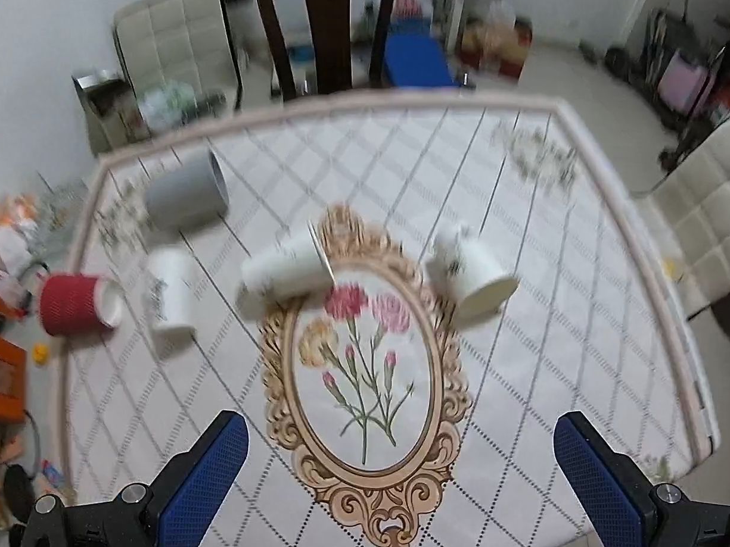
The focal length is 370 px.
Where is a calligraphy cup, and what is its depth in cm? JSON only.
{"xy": [478, 282], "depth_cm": 36.4}
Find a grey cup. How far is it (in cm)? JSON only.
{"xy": [189, 196], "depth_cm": 38.6}
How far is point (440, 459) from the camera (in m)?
0.357
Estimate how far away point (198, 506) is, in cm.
7.8
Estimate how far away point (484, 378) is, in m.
0.394
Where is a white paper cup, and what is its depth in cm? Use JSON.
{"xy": [295, 268], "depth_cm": 36.4}
